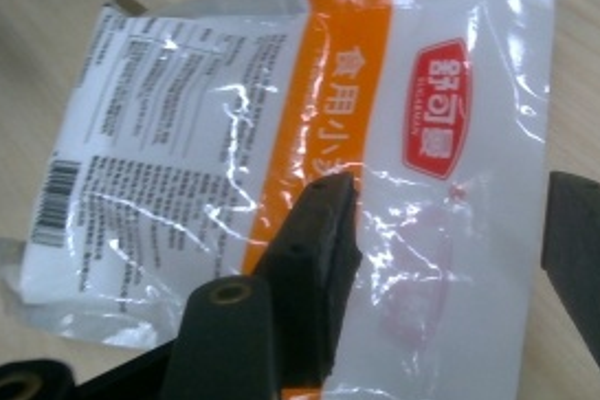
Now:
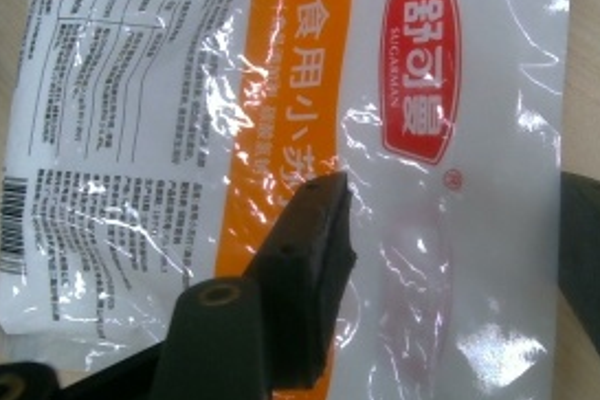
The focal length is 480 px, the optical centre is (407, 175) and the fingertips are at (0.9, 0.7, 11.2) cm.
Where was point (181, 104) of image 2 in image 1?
[232, 115]
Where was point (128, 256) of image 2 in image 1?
[167, 235]
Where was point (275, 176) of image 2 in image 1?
[306, 179]
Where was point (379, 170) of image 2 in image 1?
[397, 179]
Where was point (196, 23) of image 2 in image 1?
[250, 54]
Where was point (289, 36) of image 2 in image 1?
[327, 74]
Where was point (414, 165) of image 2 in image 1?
[426, 178]
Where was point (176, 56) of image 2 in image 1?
[233, 77]
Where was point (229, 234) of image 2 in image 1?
[263, 222]
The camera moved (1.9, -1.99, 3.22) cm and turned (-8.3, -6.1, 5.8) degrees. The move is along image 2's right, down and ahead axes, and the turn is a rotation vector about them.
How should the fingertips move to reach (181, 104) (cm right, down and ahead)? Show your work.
In image 1: (232, 115)
Lens distortion: small
Without the rotation = (232, 115) rotated by (8.3, 6.1, -5.8) degrees = (276, 61)
Parallax in x = 276 - 181 = 95 px
Pixels from centre = 276 - 407 = -131 px
Depth = (focal length * move right - pixels from centre * move ahead) / parallax = (480 * 1.9 - (-131) * 3.22) / 95 = (912 - (-421.82)) / 95 = 1333.82 / 95 = 14.0 cm
Right of the camera = (x - centre x) * depth / focal length = (181 - 407) * 14.0 / 480 = -6.6 cm
Down from the camera = (y - centre y) * depth / focal length = (104 - 175) * 14.0 / 480 = -2.1 cm
From the fingertips = (right, down, depth) - fingertips = (-6.6, -2.1, 14.0) - (0.9, 0.7, 11.2) = (-7.5, -2.8, 2.8) cm
Would closing now pinch that exact spot? no
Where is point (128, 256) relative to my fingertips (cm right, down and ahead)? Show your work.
In image 1: (167, 235)
Lens distortion: small
Without the rotation = (167, 235) rotated by (8.3, 6.1, -5.8) degrees = (233, 184)
Parallax in x = 233 - 128 = 105 px
Pixels from centre = 233 - 407 = -174 px
Depth = (focal length * move right - pixels from centre * move ahead) / parallax = (480 * 1.9 - (-174) * 3.22) / 105 = (912 - (-560.28)) / 105 = 1472.28 / 105 = 14.0 cm
Right of the camera = (x - centre x) * depth / focal length = (128 - 407) * 14.0 / 480 = -8.1 cm
Down from the camera = (y - centre y) * depth / focal length = (256 - 175) * 14.0 / 480 = 2.4 cm
From the fingertips = (right, down, depth) - fingertips = (-8.1, 2.4, 14.0) - (0.9, 0.7, 11.2) = (-9.0, 1.7, 2.8) cm
Would closing now pinch that exact spot? no
